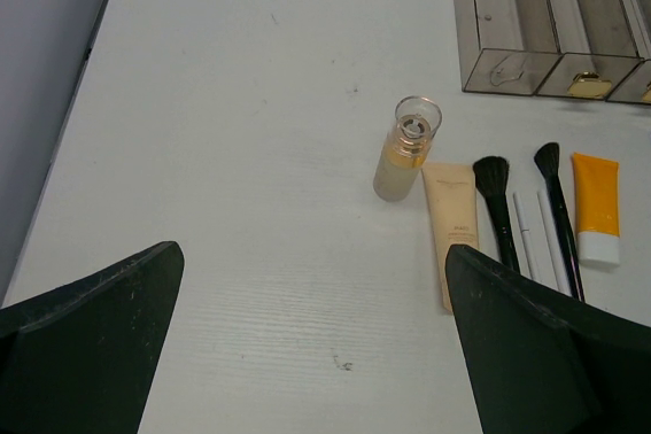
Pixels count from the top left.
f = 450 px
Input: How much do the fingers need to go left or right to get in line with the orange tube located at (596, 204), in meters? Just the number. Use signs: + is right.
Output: 0.251
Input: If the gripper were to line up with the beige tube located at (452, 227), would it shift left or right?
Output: right
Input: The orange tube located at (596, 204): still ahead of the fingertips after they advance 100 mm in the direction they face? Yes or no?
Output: Yes
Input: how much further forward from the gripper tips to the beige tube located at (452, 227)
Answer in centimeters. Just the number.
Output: 14.6
